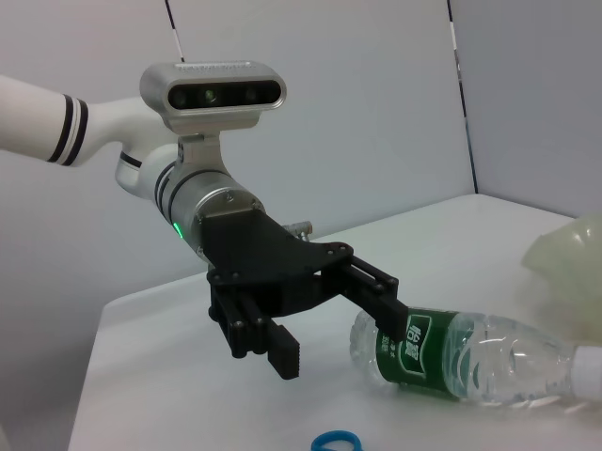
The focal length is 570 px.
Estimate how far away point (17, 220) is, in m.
0.79
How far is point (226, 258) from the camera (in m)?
0.33
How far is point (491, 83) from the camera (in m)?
0.82
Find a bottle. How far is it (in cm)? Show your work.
Position in the image: (477, 357)
Edges: (471, 399), (483, 315)
Span in the image = sqrt((483 - 471)^2 + (399 - 315)^2) = 85 px
True span: about 5.8 cm
Distance from the camera = focal length * true span / span in the image = 570 * 5.8 / 85 = 38.9 cm
